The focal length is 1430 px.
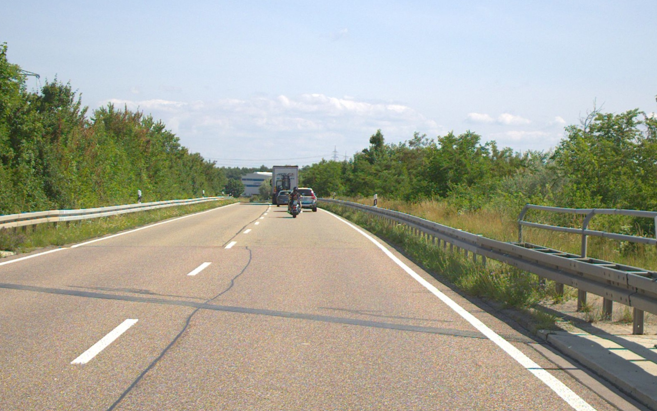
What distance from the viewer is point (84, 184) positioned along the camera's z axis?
59324 millimetres

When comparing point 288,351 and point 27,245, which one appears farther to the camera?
point 27,245

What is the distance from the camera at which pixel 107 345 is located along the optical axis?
1356 cm

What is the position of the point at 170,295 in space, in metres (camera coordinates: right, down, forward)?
(-2.22, 1.26, 20.04)

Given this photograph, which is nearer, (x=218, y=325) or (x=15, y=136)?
(x=218, y=325)

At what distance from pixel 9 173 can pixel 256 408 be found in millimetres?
39817

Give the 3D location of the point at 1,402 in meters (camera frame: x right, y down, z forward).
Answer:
(-2.28, 1.37, 9.97)

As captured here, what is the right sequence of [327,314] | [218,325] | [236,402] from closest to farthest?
[236,402] < [218,325] < [327,314]

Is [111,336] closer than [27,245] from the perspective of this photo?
Yes

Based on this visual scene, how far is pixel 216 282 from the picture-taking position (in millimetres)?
22894

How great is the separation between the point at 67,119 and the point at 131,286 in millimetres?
38304

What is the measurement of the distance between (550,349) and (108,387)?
15.7 ft

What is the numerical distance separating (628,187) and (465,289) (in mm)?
25897

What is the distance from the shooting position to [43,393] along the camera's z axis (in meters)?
10.5

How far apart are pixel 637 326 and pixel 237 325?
432 cm

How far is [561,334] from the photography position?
1437cm

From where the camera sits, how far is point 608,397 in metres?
10.5

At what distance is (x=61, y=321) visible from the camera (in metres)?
16.0

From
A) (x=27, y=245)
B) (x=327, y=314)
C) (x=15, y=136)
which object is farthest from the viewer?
(x=15, y=136)

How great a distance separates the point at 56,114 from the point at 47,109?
4.62 meters

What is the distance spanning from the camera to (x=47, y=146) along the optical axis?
56.1 meters

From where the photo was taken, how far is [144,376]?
11.5 metres

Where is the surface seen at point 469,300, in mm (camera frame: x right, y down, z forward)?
(1957, 1313, 19843)
